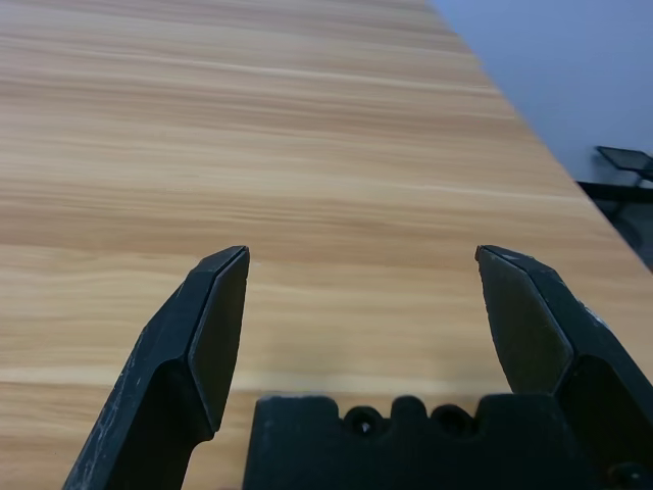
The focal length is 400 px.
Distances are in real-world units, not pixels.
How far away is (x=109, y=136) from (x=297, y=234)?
7.18 inches

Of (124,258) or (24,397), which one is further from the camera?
(124,258)

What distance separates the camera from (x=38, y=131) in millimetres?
306

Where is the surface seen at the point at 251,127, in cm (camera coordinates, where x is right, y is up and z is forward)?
(-6.1, 10.5, 35.6)

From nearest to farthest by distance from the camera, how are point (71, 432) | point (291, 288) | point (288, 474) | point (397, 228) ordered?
point (288, 474) → point (71, 432) → point (291, 288) → point (397, 228)

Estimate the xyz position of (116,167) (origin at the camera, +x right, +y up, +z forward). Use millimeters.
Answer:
(-144, 55, 282)

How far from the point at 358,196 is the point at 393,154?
8.0cm

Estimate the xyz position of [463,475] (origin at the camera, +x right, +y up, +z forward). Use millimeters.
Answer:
(20, -31, 54)

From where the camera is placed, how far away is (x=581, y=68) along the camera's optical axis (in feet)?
3.44

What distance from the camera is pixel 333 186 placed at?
0.980ft

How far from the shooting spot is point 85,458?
63mm

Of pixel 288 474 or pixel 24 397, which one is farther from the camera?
pixel 24 397

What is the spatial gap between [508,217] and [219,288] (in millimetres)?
259

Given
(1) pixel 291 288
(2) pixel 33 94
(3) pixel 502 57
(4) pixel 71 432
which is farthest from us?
(3) pixel 502 57

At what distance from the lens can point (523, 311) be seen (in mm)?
95

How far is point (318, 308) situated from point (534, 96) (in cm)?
114.5

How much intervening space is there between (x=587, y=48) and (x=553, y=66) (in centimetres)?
8.5

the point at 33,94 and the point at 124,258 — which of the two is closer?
the point at 124,258

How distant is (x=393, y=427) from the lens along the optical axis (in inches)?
2.39

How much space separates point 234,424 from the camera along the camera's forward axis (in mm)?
161

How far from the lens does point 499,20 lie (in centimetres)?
96.4

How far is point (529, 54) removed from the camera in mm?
1017

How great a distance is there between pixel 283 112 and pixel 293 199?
0.15 m
